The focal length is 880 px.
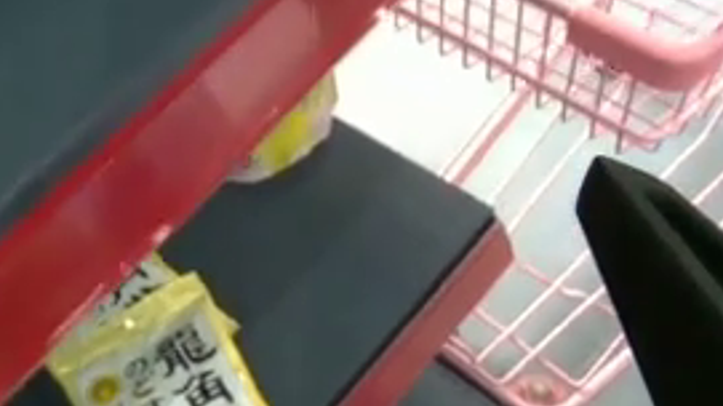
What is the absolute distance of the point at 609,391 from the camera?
1.16 m

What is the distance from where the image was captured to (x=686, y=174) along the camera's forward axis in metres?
1.27

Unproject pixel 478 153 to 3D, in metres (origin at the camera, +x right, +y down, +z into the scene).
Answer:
(0.154, -0.066, 1.275)

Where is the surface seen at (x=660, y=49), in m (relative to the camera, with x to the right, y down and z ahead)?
(0.163, -0.085, 0.541)

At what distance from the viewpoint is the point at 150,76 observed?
0.27 meters

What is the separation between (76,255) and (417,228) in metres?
0.48

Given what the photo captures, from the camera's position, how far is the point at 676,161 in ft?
4.19

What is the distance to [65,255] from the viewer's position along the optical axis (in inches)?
10.42

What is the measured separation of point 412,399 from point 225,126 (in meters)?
0.80

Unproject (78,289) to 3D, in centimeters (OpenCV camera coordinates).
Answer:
(-9.0, 2.8, 27.1)

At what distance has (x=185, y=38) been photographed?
0.28 meters

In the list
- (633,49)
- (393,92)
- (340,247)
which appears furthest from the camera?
(393,92)

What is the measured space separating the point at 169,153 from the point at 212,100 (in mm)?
23

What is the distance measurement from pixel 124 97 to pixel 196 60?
0.092 feet

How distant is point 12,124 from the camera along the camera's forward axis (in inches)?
10.52

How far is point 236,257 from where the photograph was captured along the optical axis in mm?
720

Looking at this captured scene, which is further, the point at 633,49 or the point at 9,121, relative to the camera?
the point at 633,49

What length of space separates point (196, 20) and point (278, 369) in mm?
429

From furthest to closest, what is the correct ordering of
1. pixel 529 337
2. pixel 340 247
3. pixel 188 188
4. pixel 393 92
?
pixel 393 92 > pixel 529 337 > pixel 340 247 > pixel 188 188

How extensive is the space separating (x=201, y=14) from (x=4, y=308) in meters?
0.11

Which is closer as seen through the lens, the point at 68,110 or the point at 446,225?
the point at 68,110

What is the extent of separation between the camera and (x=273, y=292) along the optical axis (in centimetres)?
70.4

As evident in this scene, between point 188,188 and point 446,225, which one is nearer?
point 188,188
